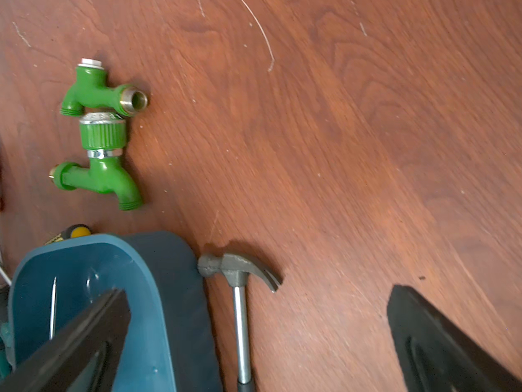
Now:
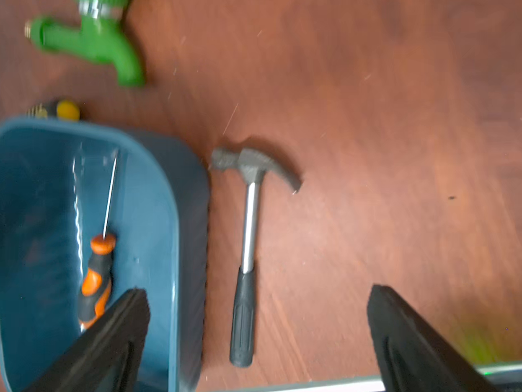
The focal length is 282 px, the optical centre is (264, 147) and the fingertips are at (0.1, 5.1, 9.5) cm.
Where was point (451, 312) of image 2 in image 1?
out of view
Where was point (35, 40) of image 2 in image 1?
[57, 182]
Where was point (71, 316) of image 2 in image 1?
out of view
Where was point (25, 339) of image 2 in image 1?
out of view
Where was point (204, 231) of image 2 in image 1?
[207, 335]
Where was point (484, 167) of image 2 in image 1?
[442, 243]
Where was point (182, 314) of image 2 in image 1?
out of view
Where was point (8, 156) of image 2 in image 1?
[32, 280]
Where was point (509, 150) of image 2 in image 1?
[459, 223]
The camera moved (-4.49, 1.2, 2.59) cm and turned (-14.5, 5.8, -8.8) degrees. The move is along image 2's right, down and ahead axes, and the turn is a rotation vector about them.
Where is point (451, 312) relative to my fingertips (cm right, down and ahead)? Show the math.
Same point in image 1: out of view, so can't triangulate
Estimated depth ≈ 18.2 cm
Right of the camera ≈ 12.1 cm
Down from the camera ≈ 10.0 cm
Offset = (right, down, depth) - fingertips = (12.1, 10.0, 18.2) - (0.1, 5.1, 9.5) = (12.0, 4.9, 8.7) cm
Between the fingers? no
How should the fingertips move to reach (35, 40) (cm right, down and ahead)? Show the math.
Same point in image 1: (57, 182)
Lens distortion: small, but non-square pixels can throw off triangulation
Estimated depth ≈ 22.2 cm
Right of the camera ≈ -18.0 cm
Down from the camera ≈ -7.8 cm
Offset = (right, down, depth) - fingertips = (-18.0, -7.8, 22.2) - (0.1, 5.1, 9.5) = (-18.1, -12.9, 12.7) cm
Between the fingers? no
